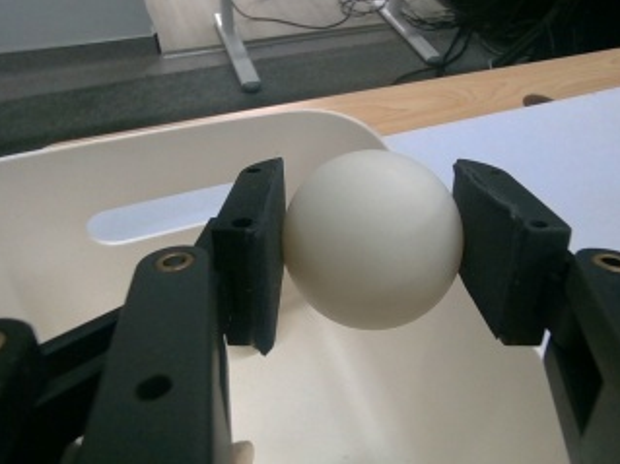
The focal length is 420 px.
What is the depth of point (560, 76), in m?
0.572
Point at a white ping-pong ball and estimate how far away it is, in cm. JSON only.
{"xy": [372, 233], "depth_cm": 9.8}
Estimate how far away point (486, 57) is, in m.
1.910
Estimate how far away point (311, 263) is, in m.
0.101
